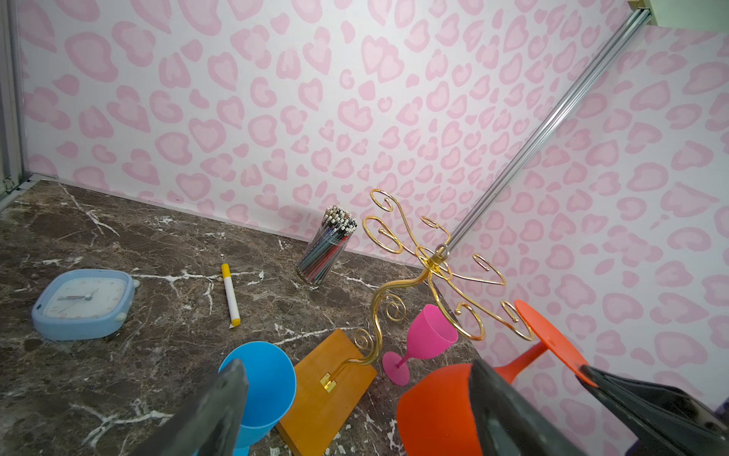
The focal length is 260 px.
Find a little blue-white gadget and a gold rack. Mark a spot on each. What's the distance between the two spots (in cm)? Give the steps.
Little blue-white gadget: pixel (82, 306), depth ≈ 34.9 cm
Gold rack: pixel (431, 258), depth ≈ 32.8 cm
Gap in the image plane ≈ 47.7 cm
Depth gap = 34.9 - 32.8 = 2.1 cm
Straight-line distance = √(gap in the image plane² + depth gap²) = √(47.7² + 2.1²) = 47.7 cm
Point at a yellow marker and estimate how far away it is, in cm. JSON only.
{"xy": [226, 269], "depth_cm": 54.2}
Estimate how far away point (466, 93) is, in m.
0.716
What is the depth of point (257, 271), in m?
0.600
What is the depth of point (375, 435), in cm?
45.9
